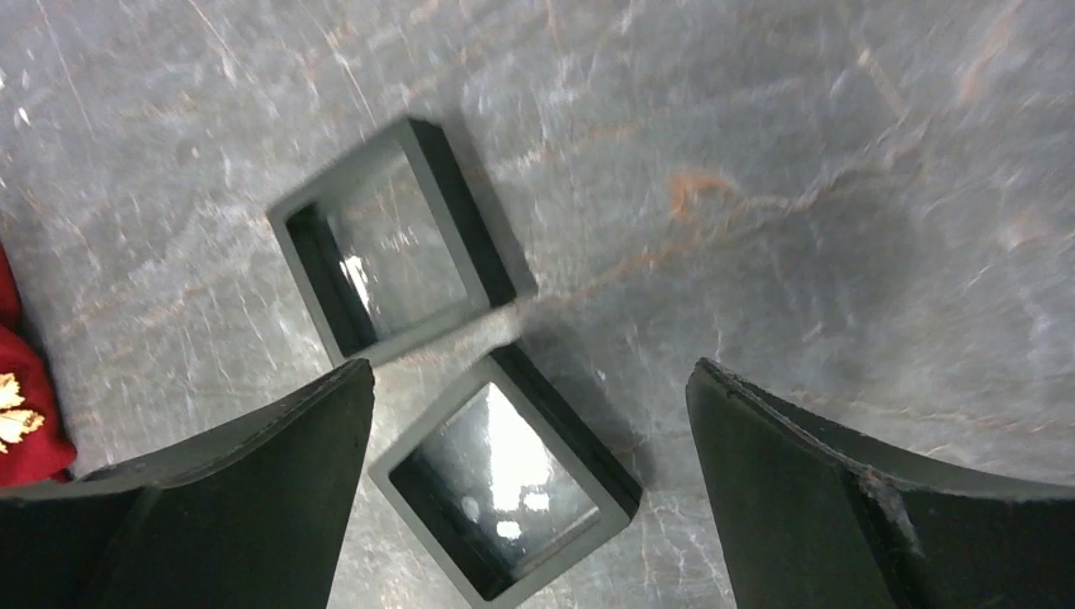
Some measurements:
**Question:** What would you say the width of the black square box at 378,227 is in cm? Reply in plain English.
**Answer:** A grasp on the black square box at 378,227 requires a jaw opening of about 7.1 cm.

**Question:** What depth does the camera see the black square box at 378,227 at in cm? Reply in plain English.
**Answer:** The black square box at 378,227 sits 20.6 cm from the camera.

